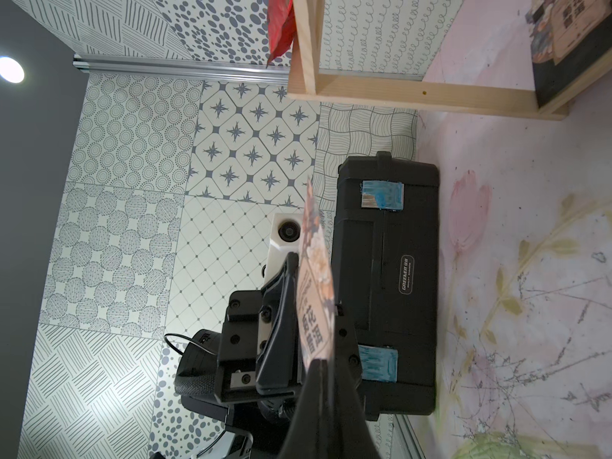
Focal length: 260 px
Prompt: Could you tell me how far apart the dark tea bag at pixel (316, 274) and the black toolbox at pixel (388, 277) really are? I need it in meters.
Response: 0.353 meters

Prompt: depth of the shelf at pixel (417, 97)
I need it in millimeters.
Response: 202 millimeters

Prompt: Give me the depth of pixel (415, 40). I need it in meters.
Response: 0.535 meters

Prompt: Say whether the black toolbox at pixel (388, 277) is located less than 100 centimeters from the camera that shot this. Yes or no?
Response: yes

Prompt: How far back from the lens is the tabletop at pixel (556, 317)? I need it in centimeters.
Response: 18.8 centimeters

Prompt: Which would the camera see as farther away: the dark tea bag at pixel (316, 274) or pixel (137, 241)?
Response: pixel (137, 241)

